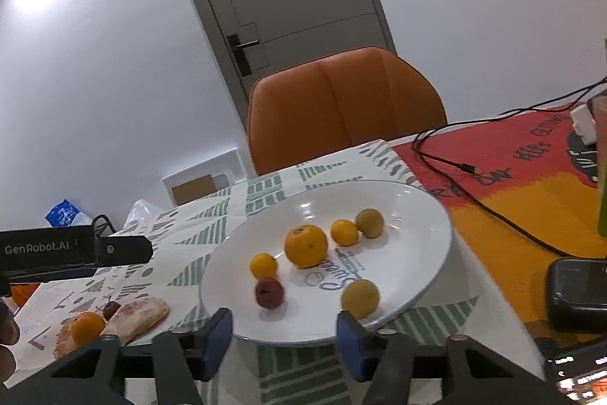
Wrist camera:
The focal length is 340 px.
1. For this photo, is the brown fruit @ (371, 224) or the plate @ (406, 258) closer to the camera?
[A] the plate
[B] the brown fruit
[A]
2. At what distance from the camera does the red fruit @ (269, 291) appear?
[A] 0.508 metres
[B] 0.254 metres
[B]
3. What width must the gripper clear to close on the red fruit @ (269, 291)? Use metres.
0.023 metres
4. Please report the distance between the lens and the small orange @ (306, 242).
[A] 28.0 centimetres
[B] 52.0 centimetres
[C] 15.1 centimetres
[A]
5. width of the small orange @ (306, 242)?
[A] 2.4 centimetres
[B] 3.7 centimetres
[B]
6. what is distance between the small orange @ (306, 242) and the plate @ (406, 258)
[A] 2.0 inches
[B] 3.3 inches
[B]
